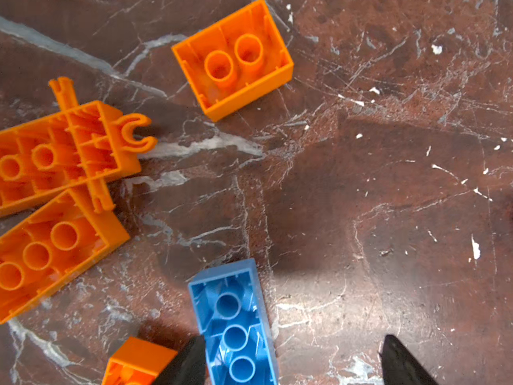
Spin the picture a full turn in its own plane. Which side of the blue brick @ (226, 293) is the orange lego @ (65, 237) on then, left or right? Left.
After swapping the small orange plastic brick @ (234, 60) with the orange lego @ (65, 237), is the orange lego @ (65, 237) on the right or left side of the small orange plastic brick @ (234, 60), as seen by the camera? Right.
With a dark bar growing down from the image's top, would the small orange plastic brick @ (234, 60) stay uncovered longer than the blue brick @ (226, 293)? No.
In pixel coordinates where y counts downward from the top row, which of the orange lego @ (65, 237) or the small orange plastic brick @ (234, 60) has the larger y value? The orange lego.
